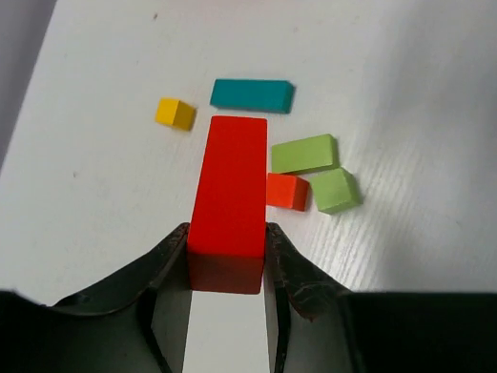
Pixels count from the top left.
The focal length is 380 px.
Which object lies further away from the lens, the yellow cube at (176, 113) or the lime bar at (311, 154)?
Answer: The yellow cube lies farther out.
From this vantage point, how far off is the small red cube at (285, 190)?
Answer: Roughly 27.8 cm.
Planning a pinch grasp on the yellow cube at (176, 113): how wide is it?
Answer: It's about 3.6 cm across.
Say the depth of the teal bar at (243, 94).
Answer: Estimated at 32.6 cm.
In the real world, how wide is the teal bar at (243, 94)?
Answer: Looks like 2.7 cm.
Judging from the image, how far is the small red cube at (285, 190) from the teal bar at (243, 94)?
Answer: ~10.1 cm
